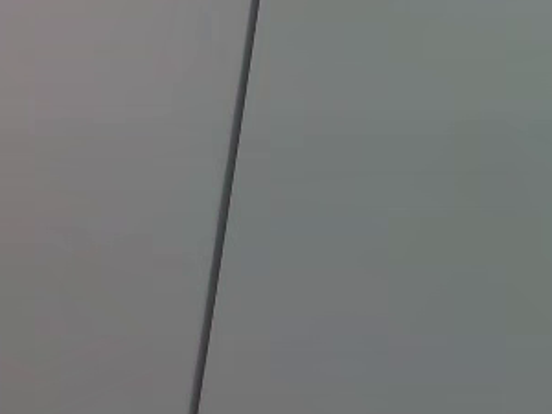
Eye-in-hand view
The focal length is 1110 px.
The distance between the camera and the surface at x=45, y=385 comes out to 483 mm.
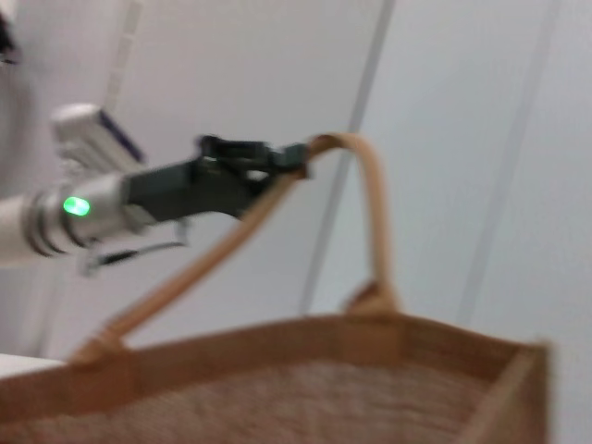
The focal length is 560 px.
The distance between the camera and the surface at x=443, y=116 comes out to 700 mm.
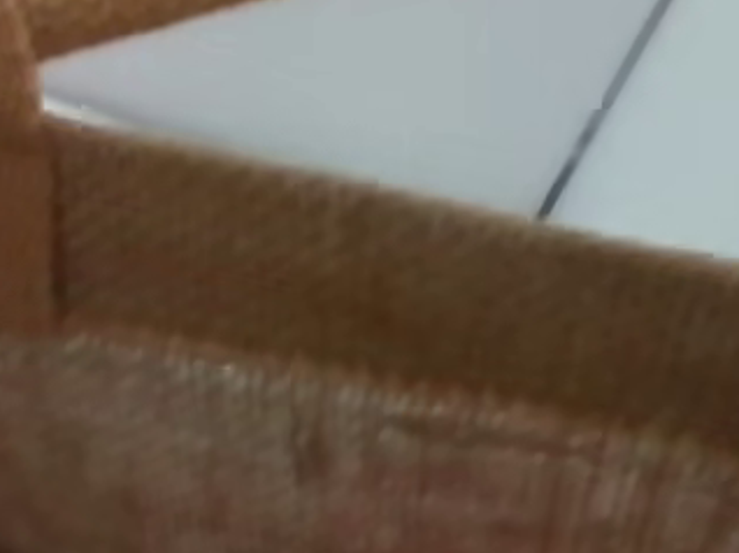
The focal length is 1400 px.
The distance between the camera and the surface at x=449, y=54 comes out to 793 mm.
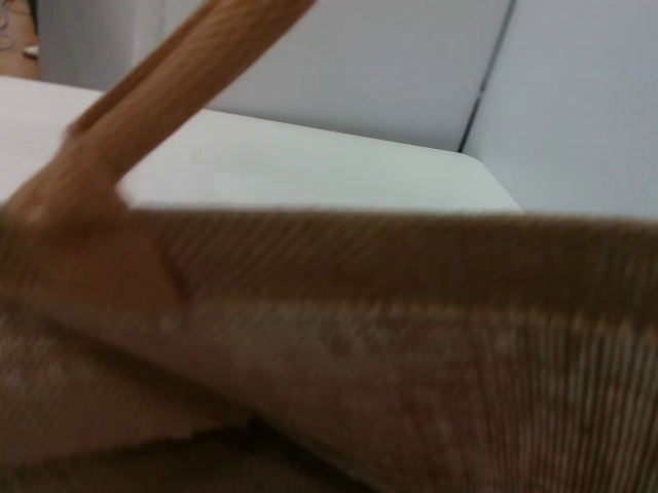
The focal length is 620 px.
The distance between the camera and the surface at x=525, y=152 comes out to 708 mm.
